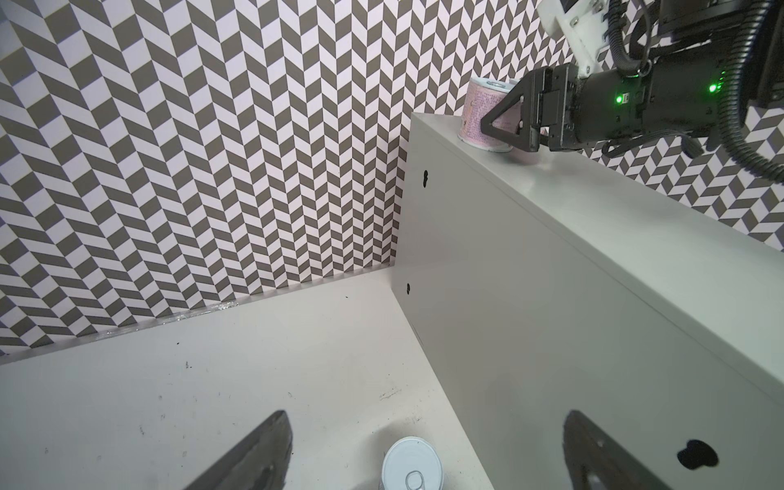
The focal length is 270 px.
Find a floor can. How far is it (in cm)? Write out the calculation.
Position in the image: (411, 466)
Edge pixels: (382, 463), (441, 463)
Apparent size = 441 - 382 = 59 px
True size ~ 7.3 cm
Depth = focal length * true size / apparent size = 270 * 7.3 / 59 = 33.4 cm
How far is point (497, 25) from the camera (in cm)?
54.1
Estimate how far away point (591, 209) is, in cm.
25.7
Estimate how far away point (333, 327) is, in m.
0.53
